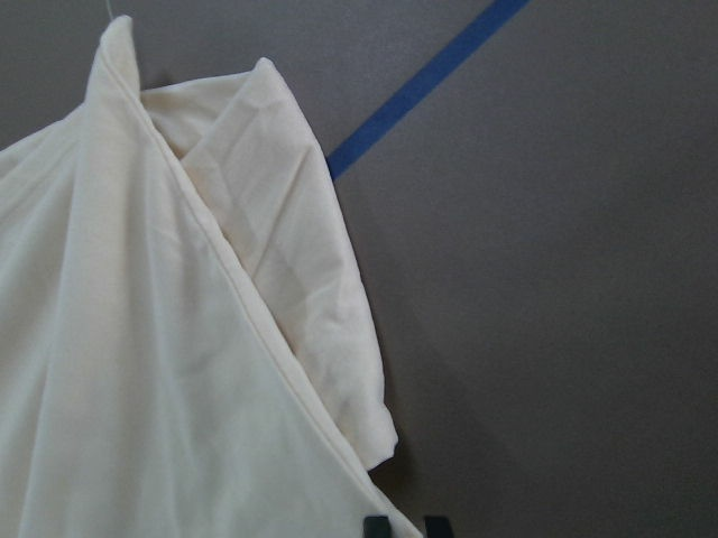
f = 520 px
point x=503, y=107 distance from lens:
19.2 cm
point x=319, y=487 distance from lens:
17.5 cm
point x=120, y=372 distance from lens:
20.7 cm
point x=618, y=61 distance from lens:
18.2 cm
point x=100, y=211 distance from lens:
21.4 cm
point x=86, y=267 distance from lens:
21.0 cm
